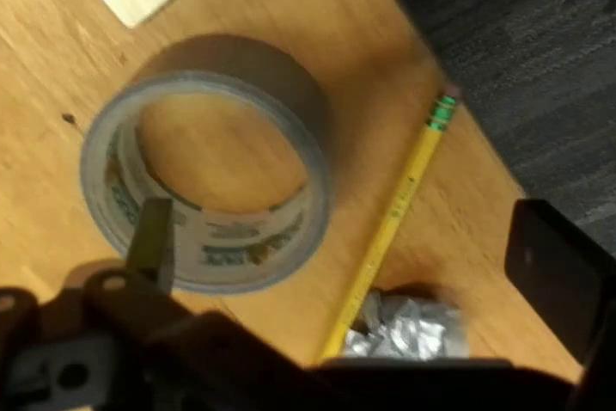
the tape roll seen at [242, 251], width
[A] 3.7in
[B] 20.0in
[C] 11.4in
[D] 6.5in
[A] 3.7in
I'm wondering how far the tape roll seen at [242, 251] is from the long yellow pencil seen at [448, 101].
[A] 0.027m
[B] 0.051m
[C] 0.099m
[C] 0.099m
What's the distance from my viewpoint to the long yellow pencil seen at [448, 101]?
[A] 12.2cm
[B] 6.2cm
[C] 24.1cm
[C] 24.1cm
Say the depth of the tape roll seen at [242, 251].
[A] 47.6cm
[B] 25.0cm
[B] 25.0cm
